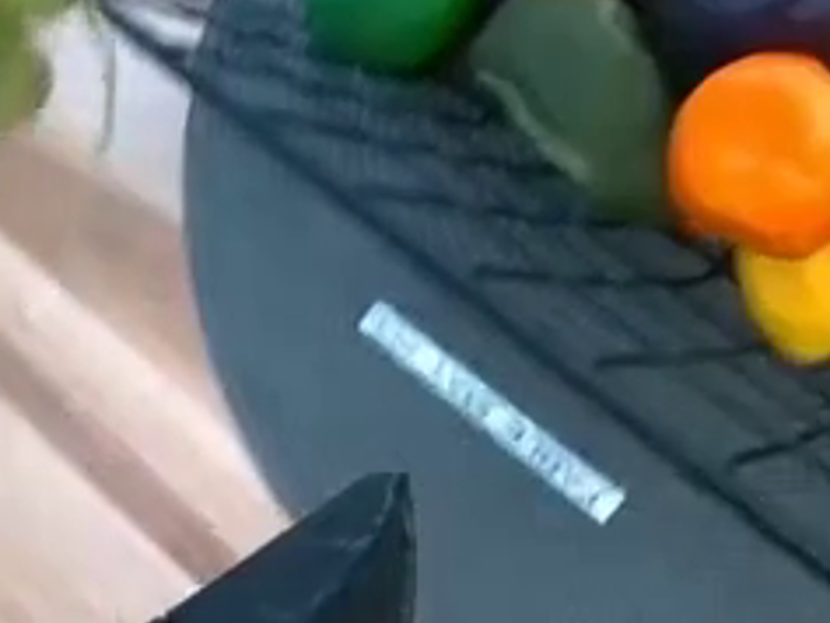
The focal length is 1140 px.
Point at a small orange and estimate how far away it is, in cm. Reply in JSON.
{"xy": [772, 138], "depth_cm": 23.3}
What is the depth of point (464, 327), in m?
0.336
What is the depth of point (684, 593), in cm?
30.3
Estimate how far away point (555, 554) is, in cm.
31.6
